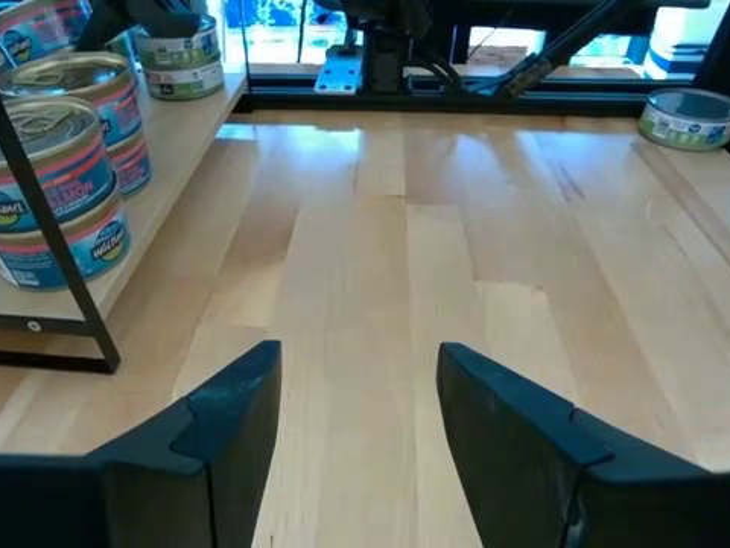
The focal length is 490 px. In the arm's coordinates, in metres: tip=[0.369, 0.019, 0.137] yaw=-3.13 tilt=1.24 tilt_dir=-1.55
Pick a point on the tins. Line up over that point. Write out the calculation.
Tins: pixel (76, 175)
Spot straight below the gripper: below the image
Gap right in the image ≈ -0.138 m
Gap up in the image ≈ 0.164 m
Image right, in the arm's axes = (cos(yaw), sin(yaw)) = (cos(-3.13), sin(-3.13)) = (-1.000, -0.012)
Image up, in the arm's axes = (-sin(yaw), cos(yaw)) = (0.012, -1.000)
Move = gap right × image right + gap up × image up = -0.138 × (-1.000, -0.012) + 0.164 × (0.012, -1.000) = (0.140, -0.162) m
New position = tip + move = (0.369, 0.019) + (0.140, -0.162) = (0.509, -0.143) m
Length of the move = √(0.140² + (-0.162)²) = 0.214 m
Lined up before moving (within 0.02 m)? 0.214 ≥ 0.02, so no
